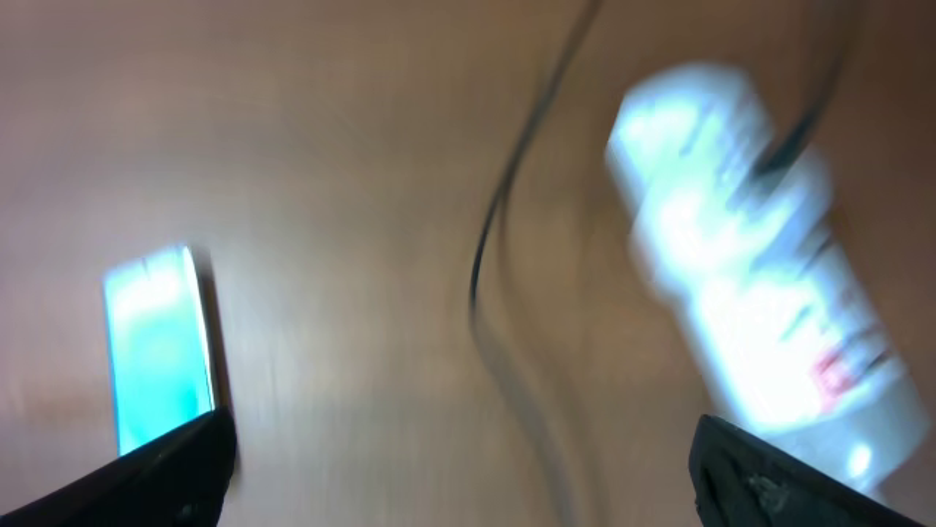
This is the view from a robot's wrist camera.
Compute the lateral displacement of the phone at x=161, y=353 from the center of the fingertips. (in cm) 19.3 to the left
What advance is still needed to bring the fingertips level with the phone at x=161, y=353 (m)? 0.174
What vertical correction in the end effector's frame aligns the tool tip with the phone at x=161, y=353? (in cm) 10.5 down
